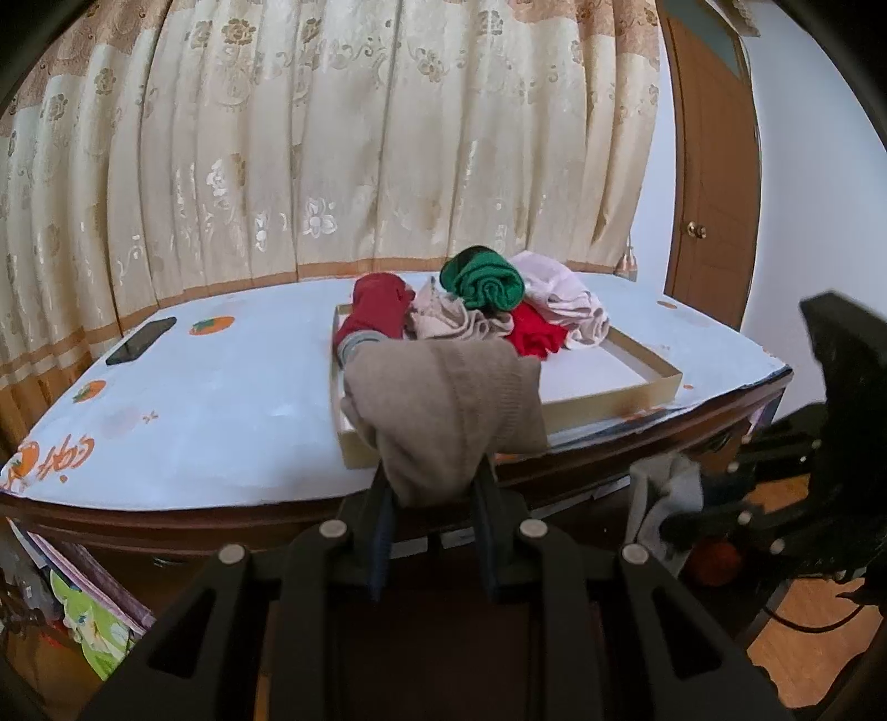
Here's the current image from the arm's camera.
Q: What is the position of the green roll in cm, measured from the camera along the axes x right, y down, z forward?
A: (4.1, -9.6, 29.9)
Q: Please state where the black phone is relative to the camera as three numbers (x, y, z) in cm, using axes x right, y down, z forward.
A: (-47.0, -6.4, 39.7)
